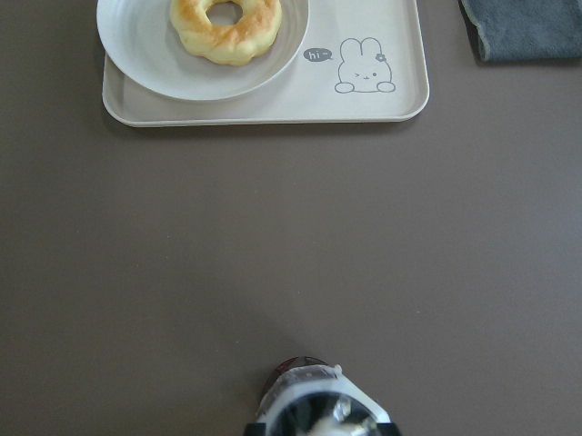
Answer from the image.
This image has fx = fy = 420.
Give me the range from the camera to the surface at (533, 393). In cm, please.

Depth: 34.9 centimetres.

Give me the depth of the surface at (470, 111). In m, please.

It's 0.415 metres away.

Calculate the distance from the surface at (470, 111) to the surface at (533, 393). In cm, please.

It's about 26.1 centimetres.

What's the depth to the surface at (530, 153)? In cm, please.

About 40.6 centimetres from the camera.

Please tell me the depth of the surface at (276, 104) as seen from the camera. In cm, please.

It's 40.5 centimetres away.

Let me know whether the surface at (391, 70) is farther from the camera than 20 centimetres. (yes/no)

yes

